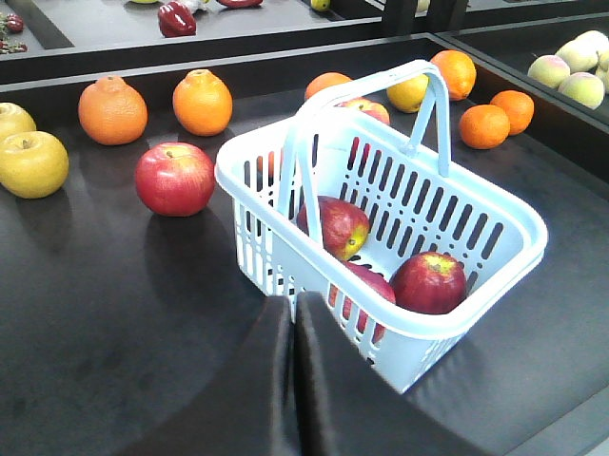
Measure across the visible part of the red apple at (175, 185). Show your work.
True size: about 9.1 cm
Opposite edges: (175, 142), (175, 216)
Size in the image = 216 - 142 = 74 px
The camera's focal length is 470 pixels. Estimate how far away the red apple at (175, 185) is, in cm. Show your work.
Depth = focal length * true size / size in the image = 470 * 9.1 / 74 = 57.8 cm
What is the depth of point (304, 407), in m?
0.090
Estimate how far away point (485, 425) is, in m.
0.417
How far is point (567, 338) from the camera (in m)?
0.497
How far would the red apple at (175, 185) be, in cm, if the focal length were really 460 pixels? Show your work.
Depth = focal length * true size / size in the image = 460 * 9.1 / 74 = 56.6 cm
